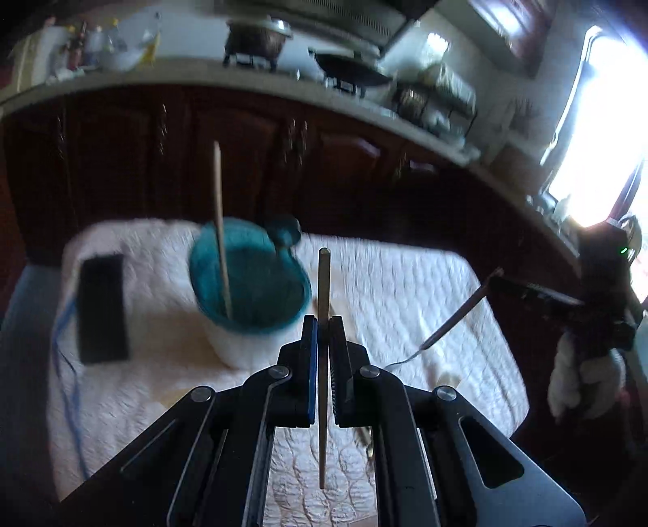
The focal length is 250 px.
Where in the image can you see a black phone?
(101, 308)

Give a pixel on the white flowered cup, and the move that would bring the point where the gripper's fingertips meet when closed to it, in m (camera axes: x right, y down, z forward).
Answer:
(247, 345), offset (-0.066, 0.038, 0.082)

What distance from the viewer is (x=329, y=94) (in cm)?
60.9

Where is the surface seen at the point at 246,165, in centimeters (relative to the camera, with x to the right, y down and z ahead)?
(-23.3, -31.5, 72.2)

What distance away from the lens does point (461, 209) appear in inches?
39.45

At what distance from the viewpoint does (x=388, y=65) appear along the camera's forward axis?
1.00m

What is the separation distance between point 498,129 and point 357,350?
73.32 inches

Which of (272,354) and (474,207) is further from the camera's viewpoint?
(474,207)

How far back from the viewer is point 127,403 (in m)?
0.18

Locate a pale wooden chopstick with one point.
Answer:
(324,280)

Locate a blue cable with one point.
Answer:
(56, 342)

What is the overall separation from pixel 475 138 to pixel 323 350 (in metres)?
1.81

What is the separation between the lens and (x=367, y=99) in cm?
115.6

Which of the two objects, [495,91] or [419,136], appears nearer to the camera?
[419,136]

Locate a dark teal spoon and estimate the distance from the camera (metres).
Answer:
(286,235), 0.250 metres

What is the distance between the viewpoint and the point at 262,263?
0.28 m

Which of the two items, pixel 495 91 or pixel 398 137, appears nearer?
pixel 398 137

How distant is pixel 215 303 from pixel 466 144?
57.05 inches

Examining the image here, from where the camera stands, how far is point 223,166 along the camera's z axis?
0.70 m

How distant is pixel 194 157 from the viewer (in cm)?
63.9

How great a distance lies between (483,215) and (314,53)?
997 mm

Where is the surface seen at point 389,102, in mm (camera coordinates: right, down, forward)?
(399, -943, 1192)
